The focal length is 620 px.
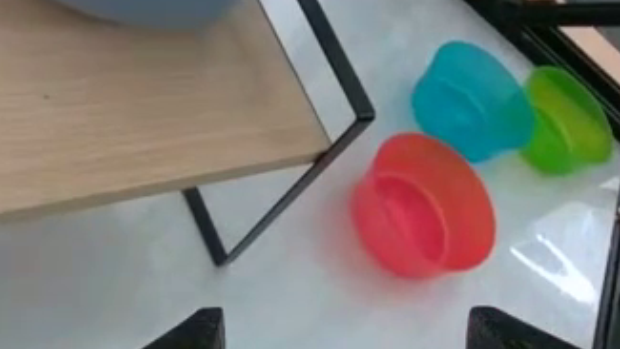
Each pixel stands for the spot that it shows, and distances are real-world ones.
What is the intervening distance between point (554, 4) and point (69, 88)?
629 mm

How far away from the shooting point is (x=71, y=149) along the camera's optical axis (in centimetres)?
23.0

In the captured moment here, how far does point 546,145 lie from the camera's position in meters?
0.643

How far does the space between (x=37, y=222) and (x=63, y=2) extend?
0.165 meters

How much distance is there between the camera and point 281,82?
30.4 centimetres

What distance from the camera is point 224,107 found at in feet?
0.914

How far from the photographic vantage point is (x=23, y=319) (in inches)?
12.93

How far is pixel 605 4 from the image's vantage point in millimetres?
704

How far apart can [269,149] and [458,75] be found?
1.144ft

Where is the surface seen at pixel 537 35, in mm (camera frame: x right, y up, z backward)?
(270, 164, -760)

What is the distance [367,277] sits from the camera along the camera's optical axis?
18.46 inches

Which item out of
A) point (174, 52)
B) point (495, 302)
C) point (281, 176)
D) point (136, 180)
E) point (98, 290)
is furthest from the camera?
point (495, 302)

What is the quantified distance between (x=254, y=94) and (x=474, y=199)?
0.287 meters

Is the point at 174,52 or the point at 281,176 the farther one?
the point at 281,176

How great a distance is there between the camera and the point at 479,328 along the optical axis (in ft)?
0.328

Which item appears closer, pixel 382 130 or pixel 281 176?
pixel 281 176

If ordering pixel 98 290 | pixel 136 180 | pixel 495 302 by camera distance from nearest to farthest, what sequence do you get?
pixel 136 180
pixel 98 290
pixel 495 302

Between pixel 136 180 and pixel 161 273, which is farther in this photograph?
pixel 161 273

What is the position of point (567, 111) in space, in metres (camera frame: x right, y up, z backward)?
(0.278, 0.067, -0.684)

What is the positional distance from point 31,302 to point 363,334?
0.226 metres

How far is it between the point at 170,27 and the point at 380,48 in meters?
0.379

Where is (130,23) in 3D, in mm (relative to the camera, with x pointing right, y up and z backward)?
(-72, 60, -253)

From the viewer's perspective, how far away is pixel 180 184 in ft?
0.828
